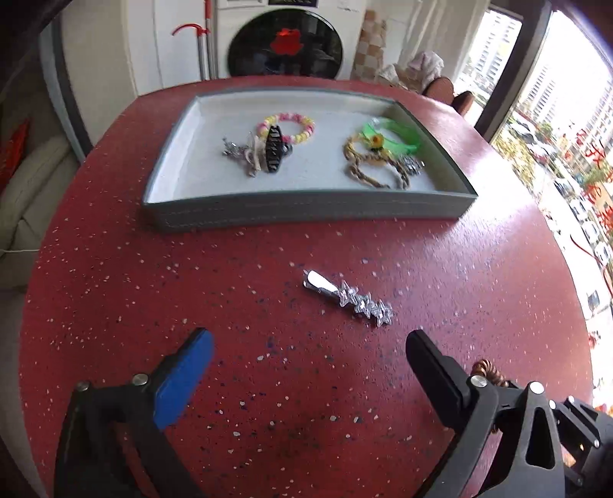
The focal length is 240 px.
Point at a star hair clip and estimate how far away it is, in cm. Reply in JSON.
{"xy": [379, 310], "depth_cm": 15.3}
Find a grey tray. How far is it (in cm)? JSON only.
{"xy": [196, 187], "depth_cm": 18.7}
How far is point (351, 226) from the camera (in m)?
0.186
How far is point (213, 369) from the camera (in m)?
0.122
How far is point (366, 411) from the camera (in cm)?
12.0
